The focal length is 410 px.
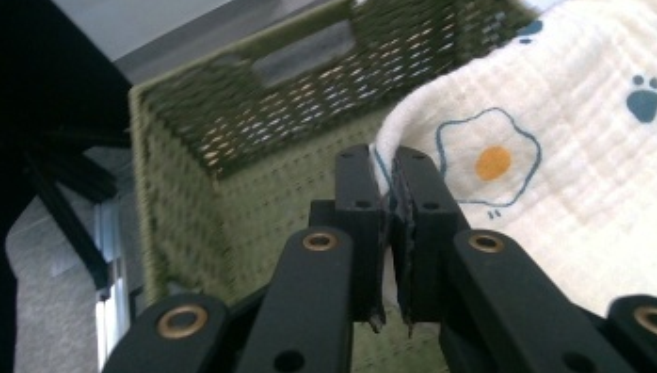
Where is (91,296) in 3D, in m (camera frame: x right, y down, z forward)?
(-0.631, 0.294, 1.119)

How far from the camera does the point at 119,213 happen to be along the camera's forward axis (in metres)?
1.296

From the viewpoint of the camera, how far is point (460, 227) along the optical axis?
0.267 feet

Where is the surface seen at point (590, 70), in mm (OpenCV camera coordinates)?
(87, -38, 130)

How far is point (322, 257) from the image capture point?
7.2 cm

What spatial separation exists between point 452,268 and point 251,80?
282 mm

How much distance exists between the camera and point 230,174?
1.264 feet

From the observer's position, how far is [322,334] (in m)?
0.055

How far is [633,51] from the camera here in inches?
5.06

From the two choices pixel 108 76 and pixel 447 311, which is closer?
pixel 447 311

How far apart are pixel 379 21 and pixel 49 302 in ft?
3.928

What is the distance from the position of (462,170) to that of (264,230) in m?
0.238

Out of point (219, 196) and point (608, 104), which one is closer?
point (608, 104)

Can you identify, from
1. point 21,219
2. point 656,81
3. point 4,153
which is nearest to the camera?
point 656,81

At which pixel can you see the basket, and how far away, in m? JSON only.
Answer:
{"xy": [236, 125], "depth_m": 0.358}

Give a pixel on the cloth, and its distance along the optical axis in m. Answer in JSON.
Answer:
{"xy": [610, 153], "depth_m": 0.131}

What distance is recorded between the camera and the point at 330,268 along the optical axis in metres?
0.069

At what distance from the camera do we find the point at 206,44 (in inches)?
64.21

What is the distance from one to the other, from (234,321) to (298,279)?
12 mm
